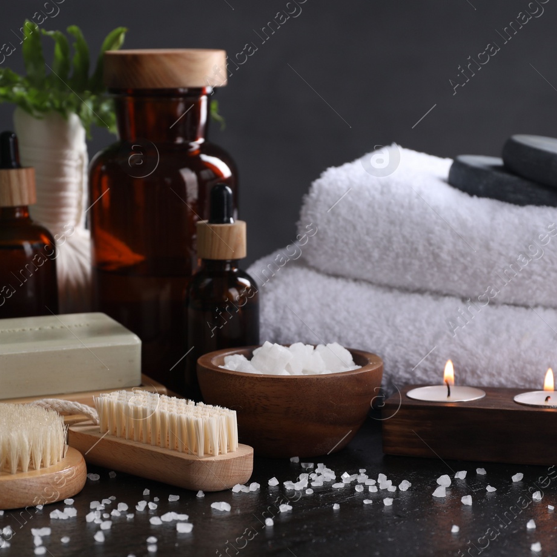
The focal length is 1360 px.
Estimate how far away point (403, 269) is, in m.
0.74
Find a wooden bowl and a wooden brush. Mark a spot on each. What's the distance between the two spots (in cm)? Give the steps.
Wooden bowl: at (293, 404), depth ≈ 63.6 cm
Wooden brush: at (162, 439), depth ≈ 61.5 cm
Offset across the image ≈ 6.1 cm
Depth offset = 63.6 − 61.5 = 2.1 cm
Straight-line distance = √(offset across the image² + depth offset²) = √(6.1² + 2.1²) = 6.5 cm
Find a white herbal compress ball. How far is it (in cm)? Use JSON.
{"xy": [61, 198], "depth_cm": 82.5}
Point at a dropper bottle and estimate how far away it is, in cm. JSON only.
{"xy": [219, 289], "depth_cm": 70.3}
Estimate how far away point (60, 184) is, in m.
0.82
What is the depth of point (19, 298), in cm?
75.3
